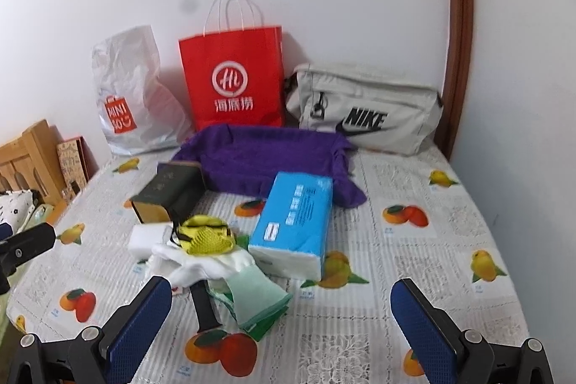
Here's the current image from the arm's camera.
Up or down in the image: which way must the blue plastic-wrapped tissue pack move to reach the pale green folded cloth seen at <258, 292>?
down
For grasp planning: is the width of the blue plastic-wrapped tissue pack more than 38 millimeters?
Yes
